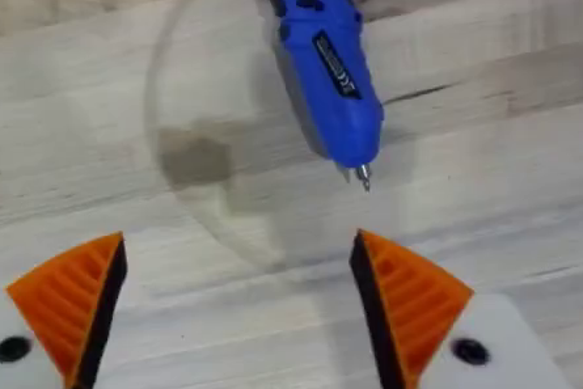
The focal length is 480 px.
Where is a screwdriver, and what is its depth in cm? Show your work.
Pixel: (320, 29)
Endpoints: (304, 96), (370, 78)
Size in the image = √((370 − 304)² + (96 − 78)²) = 68 px
True size ≈ 4.4 cm
Depth = focal length × true size / size in the image = 480 × 4.4 / 68 = 31.1 cm
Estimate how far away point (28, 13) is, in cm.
33.9
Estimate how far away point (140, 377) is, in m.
0.436
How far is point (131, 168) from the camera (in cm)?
37.5
